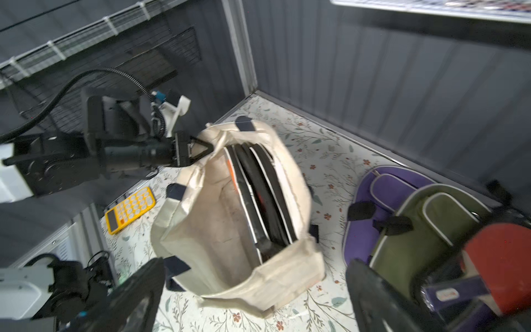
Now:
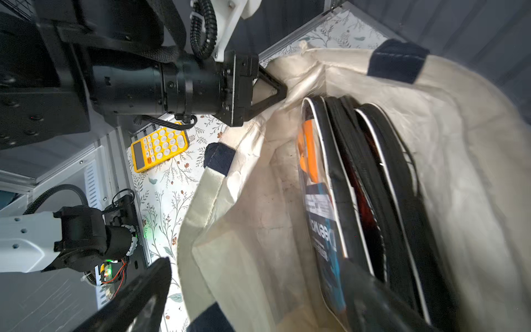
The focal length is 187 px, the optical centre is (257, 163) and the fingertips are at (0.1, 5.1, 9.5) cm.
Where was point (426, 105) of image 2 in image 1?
[266, 138]
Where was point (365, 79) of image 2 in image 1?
[245, 133]
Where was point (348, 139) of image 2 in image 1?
[245, 162]
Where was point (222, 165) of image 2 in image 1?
[177, 195]
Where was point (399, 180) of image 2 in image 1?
[270, 176]
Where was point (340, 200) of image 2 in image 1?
[243, 192]
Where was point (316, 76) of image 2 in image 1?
[225, 136]
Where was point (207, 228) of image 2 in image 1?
[168, 228]
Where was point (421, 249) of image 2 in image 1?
[284, 208]
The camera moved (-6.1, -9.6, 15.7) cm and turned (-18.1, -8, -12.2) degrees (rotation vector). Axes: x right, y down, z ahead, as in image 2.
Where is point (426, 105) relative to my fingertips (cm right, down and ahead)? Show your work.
Same point in image 1: (266, 138)
Lens distortion: small
Corrected for the turn = (266, 138) rotated by (18.1, 8, 12.2) degrees = (307, 78)
Parallax in x = 307 − 426 = -119 px
Pixels from centre = 307 − 257 = 50 px
Depth = (focal length × move right − pixels from centre × move ahead) ÷ parallax = (187 × (-6.1) − 50 × 15.7) ÷ (-119) = (-1140.7 − 785) ÷ (-119) = -1925.7 ÷ (-119) = 16.2 cm
Right of the camera ≈ 14.7 cm
Down from the camera ≈ -4.7 cm
Offset = (right, down, depth) − fingertips = (14.7, -4.7, 16.2) − (0.1, 5.1, 9.5) = (14.6, -9.8, 6.7) cm
Between the fingers? no
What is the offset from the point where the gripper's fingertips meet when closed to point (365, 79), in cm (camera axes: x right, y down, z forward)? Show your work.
Same point in image 1: (245, 133)
Lens distortion: small
Corrected for the turn = (245, 133) rotated by (18.1, 8, 12.2) degrees = (286, 68)
Parallax in x = 286 − 365 = -79 px
Pixels from centre = 286 − 257 = 29 px
Depth = (focal length × move right − pixels from centre × move ahead) ÷ parallax = (187 × (-6.1) − 29 × 15.7) ÷ (-79) = (-1140.7 − 455.3) ÷ (-79) = -1596 ÷ (-79) = 20.2 cm
Right of the camera ≈ 11.6 cm
Down from the camera ≈ -8.5 cm
Offset = (right, down, depth) − fingertips = (11.6, -8.5, 20.2) − (0.1, 5.1, 9.5) = (11.5, -13.6, 10.7) cm
Between the fingers? no
